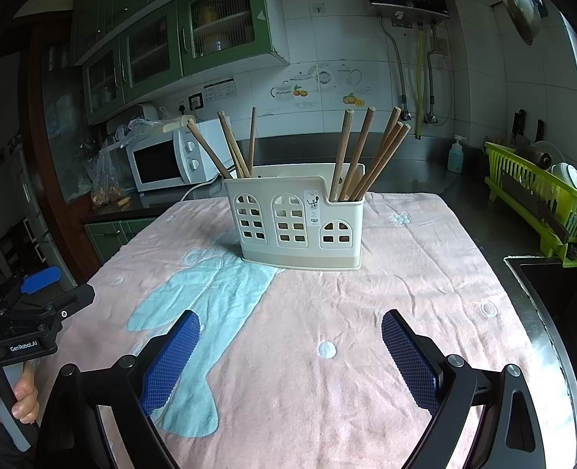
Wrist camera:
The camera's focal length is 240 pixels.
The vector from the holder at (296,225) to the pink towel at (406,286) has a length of 17.6 cm.
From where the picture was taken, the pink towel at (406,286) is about 29.6 cm away.
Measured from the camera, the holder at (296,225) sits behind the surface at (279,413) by 15.0 cm.
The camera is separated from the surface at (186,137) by 80.7 cm.
